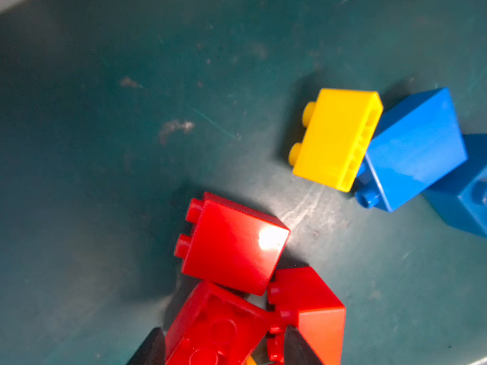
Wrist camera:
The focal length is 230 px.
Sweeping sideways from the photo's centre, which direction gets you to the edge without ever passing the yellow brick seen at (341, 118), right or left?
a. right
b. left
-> b.
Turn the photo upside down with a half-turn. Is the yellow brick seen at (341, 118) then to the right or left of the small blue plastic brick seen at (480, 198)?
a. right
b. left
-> a.
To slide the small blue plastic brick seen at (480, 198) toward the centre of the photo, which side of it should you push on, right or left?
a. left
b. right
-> b.
